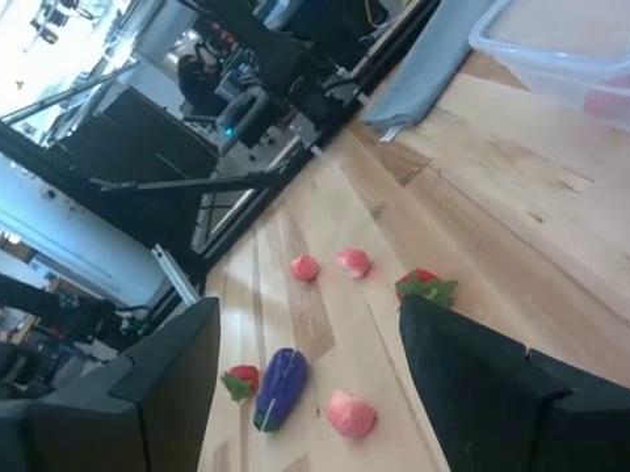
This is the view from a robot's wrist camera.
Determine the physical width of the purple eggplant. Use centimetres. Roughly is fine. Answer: 3
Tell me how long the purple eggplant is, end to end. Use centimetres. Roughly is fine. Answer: 7
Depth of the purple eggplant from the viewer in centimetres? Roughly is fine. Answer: 37
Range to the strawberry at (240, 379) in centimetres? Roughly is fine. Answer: 43
